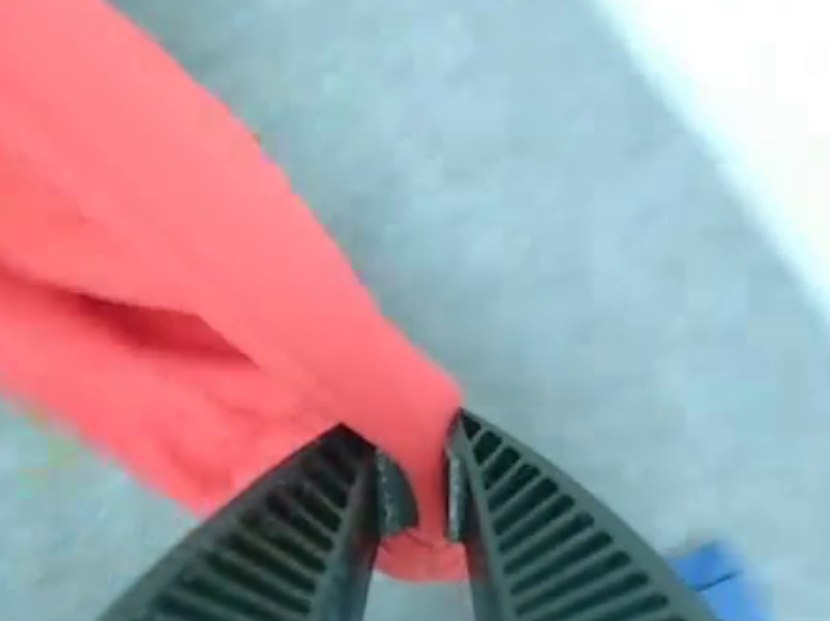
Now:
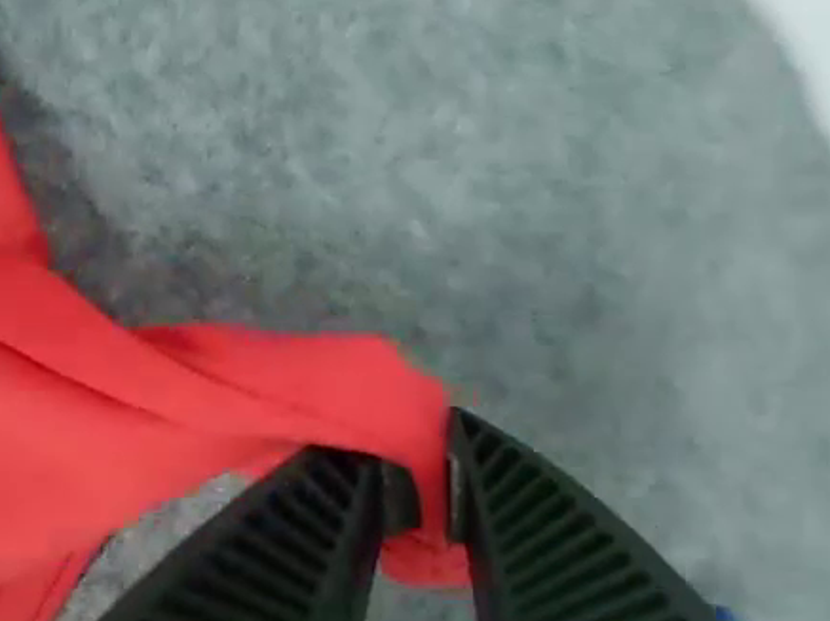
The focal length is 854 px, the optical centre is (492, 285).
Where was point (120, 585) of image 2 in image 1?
hidden
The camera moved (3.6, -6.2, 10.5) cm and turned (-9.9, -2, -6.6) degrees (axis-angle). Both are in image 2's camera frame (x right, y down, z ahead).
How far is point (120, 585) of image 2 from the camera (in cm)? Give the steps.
Match in image 1: hidden, so can't triangulate
Depth by eye ~ 25.1 cm
